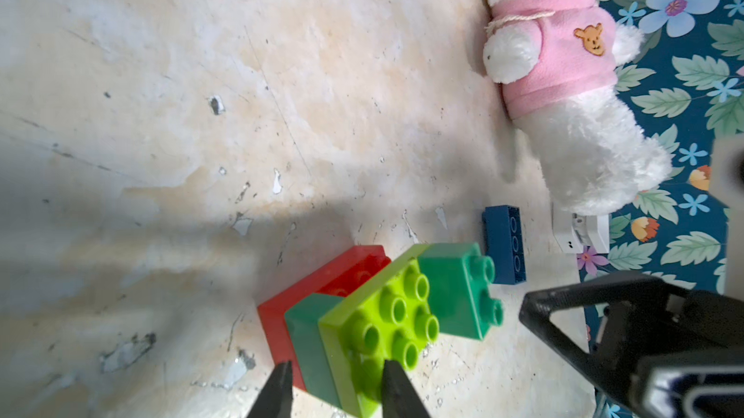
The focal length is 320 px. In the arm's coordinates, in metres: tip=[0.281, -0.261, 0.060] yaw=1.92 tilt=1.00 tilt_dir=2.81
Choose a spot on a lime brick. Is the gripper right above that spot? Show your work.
Lime brick: at (375, 321)
Going straight down, the gripper lands at: (342, 376)
Error right in the image: about 0.010 m
Error up in the image: about 0.015 m
Image right, in the arm's axes = (cos(yaw), sin(yaw)) = (cos(1.92), sin(1.92)) = (-0.342, 0.940)
Image up, in the arm's axes = (-sin(yaw), cos(yaw)) = (-0.940, -0.342)
Move = error right * image right + error up * image up = 0.010 * (-0.342, 0.940) + 0.015 * (-0.940, -0.342) = (-0.018, 0.004) m
Target = tip + move = (0.281, -0.261) + (-0.018, 0.004) = (0.263, -0.257) m
Length of the move = sqrt((-0.018)^2 + 0.004^2) = 0.018 m
Lined up (within 0.02 m)? 0.018 < 0.02, so yes
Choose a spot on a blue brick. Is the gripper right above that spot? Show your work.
Blue brick: at (505, 245)
Going straight down, the gripper lands at: (342, 376)
Error right in the image: about 0.224 m
Error up in the image: about 0.054 m
Image right, in the arm's axes = (cos(yaw), sin(yaw)) = (cos(1.92), sin(1.92)) = (-0.342, 0.940)
Image up, in the arm's axes = (-sin(yaw), cos(yaw)) = (-0.940, -0.342)
Move = error right * image right + error up * image up = 0.224 * (-0.342, 0.940) + 0.054 * (-0.940, -0.342) = (-0.127, 0.192) m
Target = tip + move = (0.281, -0.261) + (-0.127, 0.192) = (0.154, -0.069) m
Length of the move = sqrt((-0.127)^2 + 0.192^2) = 0.230 m
Lined up (within 0.02 m)? 0.230 >= 0.02, so no
